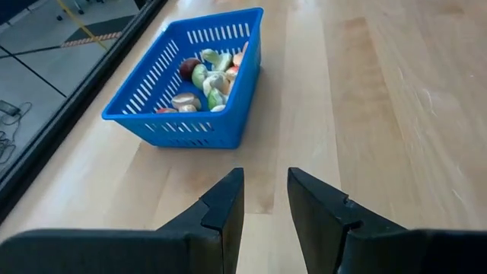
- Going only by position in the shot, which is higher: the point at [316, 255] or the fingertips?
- the fingertips
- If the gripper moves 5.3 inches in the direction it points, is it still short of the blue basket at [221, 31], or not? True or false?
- true
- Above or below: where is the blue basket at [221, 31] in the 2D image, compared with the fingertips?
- above
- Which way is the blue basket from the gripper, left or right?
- left
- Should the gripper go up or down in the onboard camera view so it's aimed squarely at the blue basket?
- up
